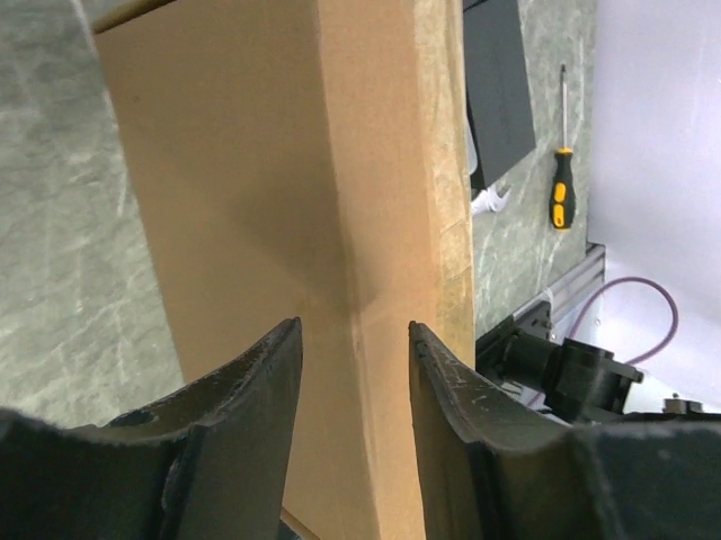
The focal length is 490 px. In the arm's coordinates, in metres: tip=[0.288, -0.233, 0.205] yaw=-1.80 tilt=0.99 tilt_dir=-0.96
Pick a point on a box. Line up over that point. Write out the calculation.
Box: at (287, 101)
Spot straight below the gripper: (128, 250)
Error right in the picture: about -0.002 m
Error up in the picture: about 0.069 m
Picture right, in the arm's axes = (cos(yaw), sin(yaw)) = (cos(-1.80), sin(-1.80)) = (-0.227, -0.974)
Picture up, in the arm's axes = (-sin(yaw), cos(yaw)) = (0.974, -0.227)
Move = error right * picture right + error up * picture up = -0.002 * (-0.227, -0.974) + 0.069 * (0.974, -0.227) = (0.068, -0.014) m
Goal = tip + move = (0.288, -0.233) + (0.068, -0.014) = (0.356, -0.247) m
Length of the move = sqrt(0.068^2 + (-0.014)^2) = 0.069 m
Lined up already (within 0.02 m)? 0.069 >= 0.02, so no
